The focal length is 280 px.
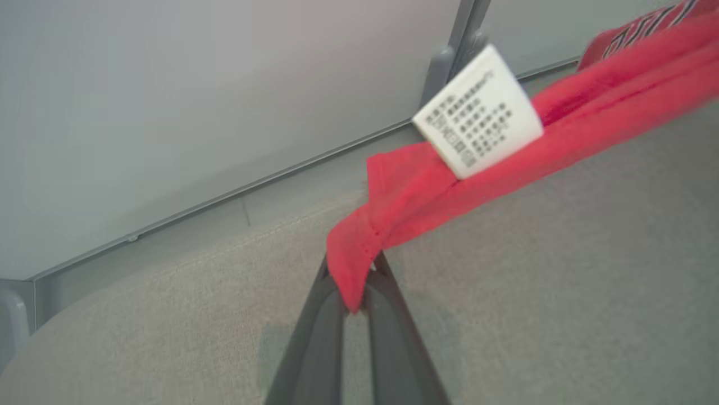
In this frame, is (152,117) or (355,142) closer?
(152,117)

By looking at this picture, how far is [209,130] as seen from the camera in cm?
36.9

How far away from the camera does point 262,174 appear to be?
0.494m

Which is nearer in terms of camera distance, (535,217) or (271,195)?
(535,217)

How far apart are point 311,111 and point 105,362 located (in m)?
0.381

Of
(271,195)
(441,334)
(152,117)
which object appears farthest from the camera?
(271,195)

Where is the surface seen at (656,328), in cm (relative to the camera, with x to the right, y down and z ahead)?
(24.2, 9.4, 20.9)

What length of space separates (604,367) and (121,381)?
0.388 meters

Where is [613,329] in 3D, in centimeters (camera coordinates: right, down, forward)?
(20.4, 9.3, 21.1)

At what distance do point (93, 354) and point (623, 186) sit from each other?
530 mm

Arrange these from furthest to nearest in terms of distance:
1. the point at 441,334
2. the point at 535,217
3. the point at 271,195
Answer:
the point at 271,195
the point at 535,217
the point at 441,334

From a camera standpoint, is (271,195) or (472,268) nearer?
(472,268)

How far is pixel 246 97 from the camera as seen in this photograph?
354 millimetres

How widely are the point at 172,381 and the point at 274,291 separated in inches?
4.19

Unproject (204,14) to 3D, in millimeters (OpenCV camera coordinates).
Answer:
(-148, -191, 258)

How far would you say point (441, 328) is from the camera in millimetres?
220

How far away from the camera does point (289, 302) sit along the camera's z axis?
23.6 centimetres

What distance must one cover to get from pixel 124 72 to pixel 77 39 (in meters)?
0.044

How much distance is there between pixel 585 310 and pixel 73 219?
2.043 ft

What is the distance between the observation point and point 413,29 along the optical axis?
37.8 cm

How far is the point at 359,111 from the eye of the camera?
1.544 feet

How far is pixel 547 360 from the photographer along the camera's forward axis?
205mm

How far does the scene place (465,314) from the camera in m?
0.223
